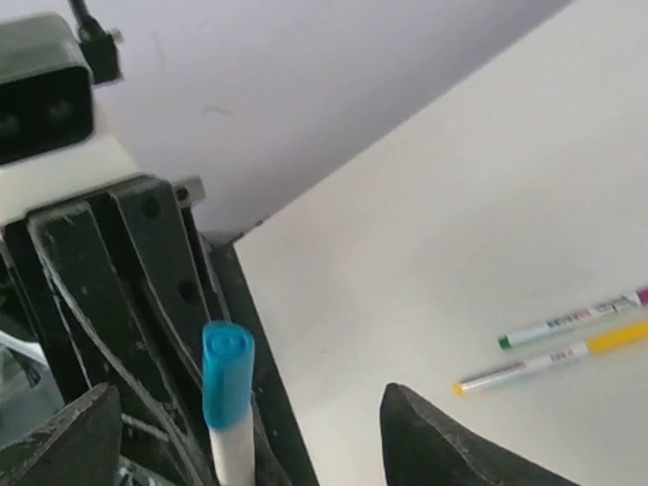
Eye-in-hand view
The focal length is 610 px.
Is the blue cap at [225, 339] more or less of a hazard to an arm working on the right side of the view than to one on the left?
less

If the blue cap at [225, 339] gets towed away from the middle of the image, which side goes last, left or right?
right

